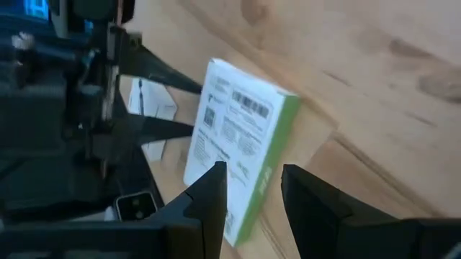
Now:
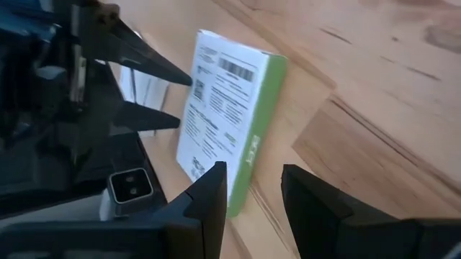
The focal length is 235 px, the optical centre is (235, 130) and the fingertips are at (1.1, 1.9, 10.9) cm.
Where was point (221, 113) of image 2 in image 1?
[233, 143]
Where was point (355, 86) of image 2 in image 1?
[356, 126]
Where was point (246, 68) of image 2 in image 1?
[261, 105]
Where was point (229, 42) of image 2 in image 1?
[243, 75]
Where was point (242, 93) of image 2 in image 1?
[256, 127]
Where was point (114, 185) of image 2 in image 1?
[120, 209]
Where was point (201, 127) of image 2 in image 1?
[211, 154]
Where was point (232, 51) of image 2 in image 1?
[246, 86]
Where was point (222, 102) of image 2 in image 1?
[234, 133]
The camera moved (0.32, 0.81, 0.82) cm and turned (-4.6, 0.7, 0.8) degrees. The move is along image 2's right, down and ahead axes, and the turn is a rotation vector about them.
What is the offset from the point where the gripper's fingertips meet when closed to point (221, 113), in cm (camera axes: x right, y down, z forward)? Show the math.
In image 1: (233, 143)
Lens distortion: small, but the parallax is too slight for a reliable depth
Depth by eye ≈ 16.3 cm
Right of the camera = (x - centre x) × depth / focal length = (221 - 235) × 16.3 / 235 = -1.0 cm
Down from the camera = (y - centre y) × depth / focal length = (113 - 130) × 16.3 / 235 = -1.2 cm
Offset = (right, down, depth) - fingertips = (-1.0, -1.2, 16.3) - (1.1, 1.9, 10.9) = (-2.1, -3.1, 5.4) cm
Would the fingertips close on that exact spot? no
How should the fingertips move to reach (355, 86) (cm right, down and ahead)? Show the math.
In image 1: (356, 126)
Lens distortion: small
With the camera's turn undone = (356, 126) rotated by (4.6, -0.7, -0.8) degrees = (353, 105)
Shift in y = 105 - 86 = 19 px
Pixels from centre = 105 - 130 = -25 px
Depth = (focal length × move down - pixels from centre × move ahead) / shift = (235 × 0.81 - (-25) × 0.82) / 19 = (190.35 - (-20.5)) / 19 = 210.85 / 19 = 11.1 cm
Right of the camera = (x - centre x) × depth / focal length = (355 - 235) × 11.1 / 235 = 5.7 cm
Down from the camera = (y - centre y) × depth / focal length = (86 - 130) × 11.1 / 235 = -2.1 cm
Offset = (right, down, depth) - fingertips = (5.7, -2.1, 11.1) - (1.1, 1.9, 10.9) = (4.6, -4.0, 0.2) cm
Would the fingertips close on that exact spot? no
